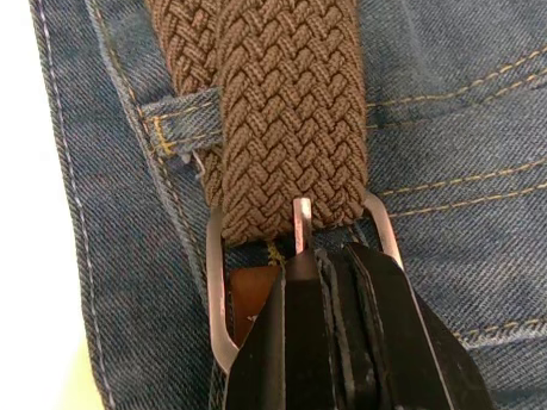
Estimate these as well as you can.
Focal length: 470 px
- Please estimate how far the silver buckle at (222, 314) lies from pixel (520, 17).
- 112 millimetres
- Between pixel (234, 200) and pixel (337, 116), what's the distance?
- 27 millimetres
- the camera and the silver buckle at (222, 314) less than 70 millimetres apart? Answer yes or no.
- no
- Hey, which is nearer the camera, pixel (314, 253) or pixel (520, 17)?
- pixel (314, 253)
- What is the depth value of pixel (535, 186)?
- 106 millimetres
